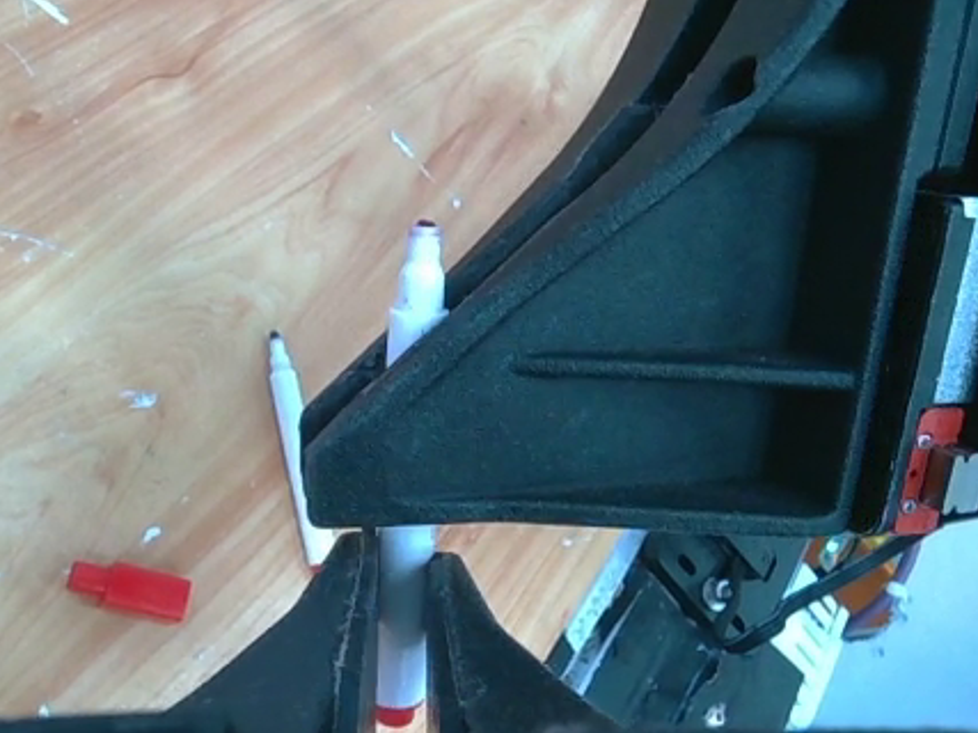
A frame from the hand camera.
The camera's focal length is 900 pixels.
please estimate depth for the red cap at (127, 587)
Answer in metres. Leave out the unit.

0.256

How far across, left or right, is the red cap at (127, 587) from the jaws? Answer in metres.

left 0.081

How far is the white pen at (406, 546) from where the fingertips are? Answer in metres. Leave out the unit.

0.013

